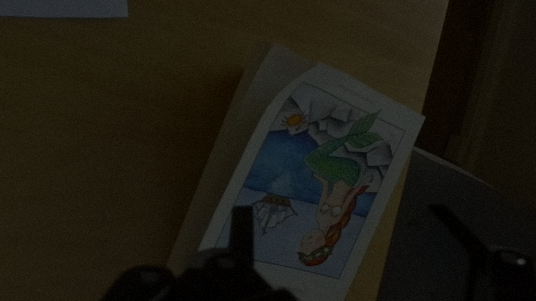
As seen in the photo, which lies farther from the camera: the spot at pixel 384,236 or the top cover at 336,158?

The spot at pixel 384,236.

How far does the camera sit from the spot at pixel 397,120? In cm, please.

~31.8 cm.

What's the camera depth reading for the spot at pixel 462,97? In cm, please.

~136.4 cm.

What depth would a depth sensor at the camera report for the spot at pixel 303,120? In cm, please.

~27.8 cm.

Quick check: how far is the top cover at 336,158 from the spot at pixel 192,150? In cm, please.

~9.8 cm.

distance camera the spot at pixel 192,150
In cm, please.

~32.8 cm.

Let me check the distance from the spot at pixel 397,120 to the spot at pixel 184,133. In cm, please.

~14.3 cm.

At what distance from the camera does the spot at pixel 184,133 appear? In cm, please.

~32.3 cm.

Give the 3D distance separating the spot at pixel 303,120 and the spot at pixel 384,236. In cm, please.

~16.8 cm.

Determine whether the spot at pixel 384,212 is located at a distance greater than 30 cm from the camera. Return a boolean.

True

